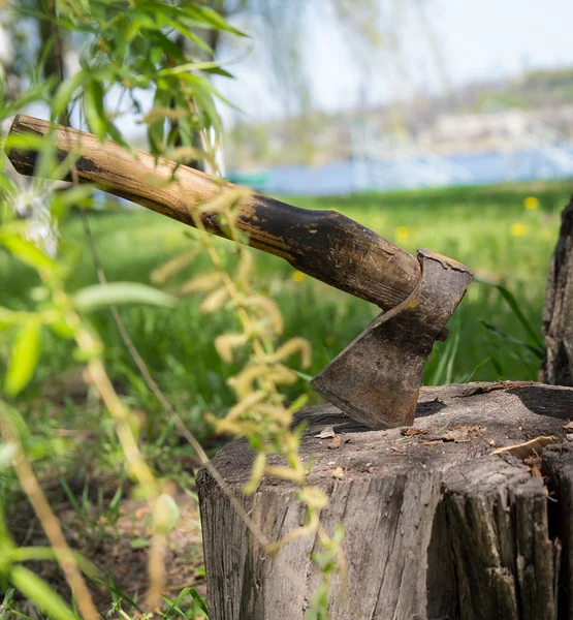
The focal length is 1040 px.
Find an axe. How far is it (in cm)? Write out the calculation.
Location: (313, 252)
Opposite edges: (20, 116), (433, 343)
Size in the image = sqrt((433 - 20)^2 + (343 - 116)^2) = 471 px
Physical size: about 36.6 cm
Distance = focal length * physical size / size in the image = 1040 * 36.6 / 471 = 80.8 cm
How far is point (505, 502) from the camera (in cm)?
68.9
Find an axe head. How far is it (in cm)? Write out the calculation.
Location: (395, 349)
Opposite edges: (350, 415), (457, 262)
Size in the image = sqrt((457 - 350)^2 + (415 - 262)^2) = 187 px
Physical size: about 14.8 cm
Distance = focal length * physical size / size in the image = 1040 * 14.8 / 187 = 82.3 cm
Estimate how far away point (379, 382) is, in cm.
82.3
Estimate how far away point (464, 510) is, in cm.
69.4
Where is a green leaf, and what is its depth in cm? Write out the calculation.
Location: (121, 296)
Opposite edges: (73, 297), (176, 298)
Size in the image = sqrt((176 - 73)^2 + (298 - 297)^2) = 103 px
Physical size: about 5.1 cm
Distance = focal length * physical size / size in the image = 1040 * 5.1 / 103 = 51.5 cm
